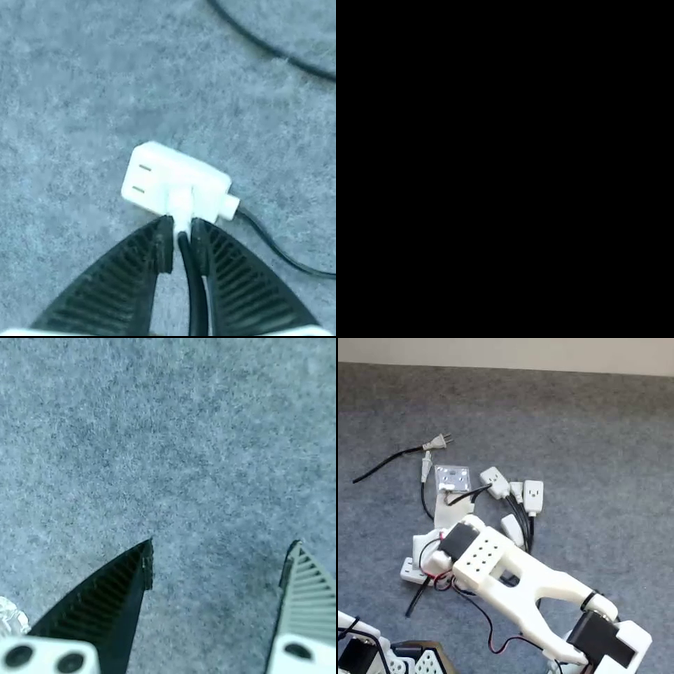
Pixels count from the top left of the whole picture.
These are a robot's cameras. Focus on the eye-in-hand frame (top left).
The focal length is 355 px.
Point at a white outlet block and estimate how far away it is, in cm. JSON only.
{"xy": [151, 177], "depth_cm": 17.5}
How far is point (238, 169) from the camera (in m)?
0.180
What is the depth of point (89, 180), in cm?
20.7
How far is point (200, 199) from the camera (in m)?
0.171
